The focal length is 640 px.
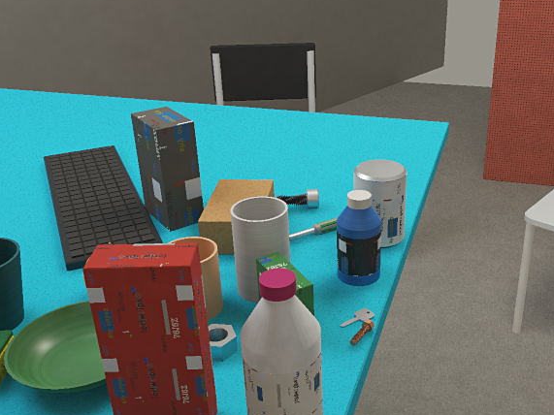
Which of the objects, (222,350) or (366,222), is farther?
(366,222)

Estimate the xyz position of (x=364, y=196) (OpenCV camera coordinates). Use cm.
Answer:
(10.9, -1.4, 79.3)

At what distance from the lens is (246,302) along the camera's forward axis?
80.8 centimetres

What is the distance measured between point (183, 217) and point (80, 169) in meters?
0.297

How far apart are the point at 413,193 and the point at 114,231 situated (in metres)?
0.479

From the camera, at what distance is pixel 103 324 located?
0.556 metres

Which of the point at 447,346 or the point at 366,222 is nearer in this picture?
the point at 366,222

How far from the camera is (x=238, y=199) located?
95.4cm

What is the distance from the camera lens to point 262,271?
756 millimetres

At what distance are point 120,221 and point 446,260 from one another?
192.0 cm

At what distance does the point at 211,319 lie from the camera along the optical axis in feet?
2.558

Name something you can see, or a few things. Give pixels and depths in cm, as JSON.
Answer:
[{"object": "box", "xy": [153, 339], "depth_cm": 56.1}, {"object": "keyboard", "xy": [95, 204], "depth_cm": 104.8}, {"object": "key", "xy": [359, 317], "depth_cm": 75.8}]

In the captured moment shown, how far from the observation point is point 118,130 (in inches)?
55.84

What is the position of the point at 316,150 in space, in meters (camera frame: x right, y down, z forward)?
(0.078, -0.111, 1.260)

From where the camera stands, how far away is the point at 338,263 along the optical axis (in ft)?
2.735

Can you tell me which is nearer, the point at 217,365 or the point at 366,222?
the point at 217,365

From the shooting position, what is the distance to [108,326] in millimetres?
557

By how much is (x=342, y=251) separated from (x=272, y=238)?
10.2cm
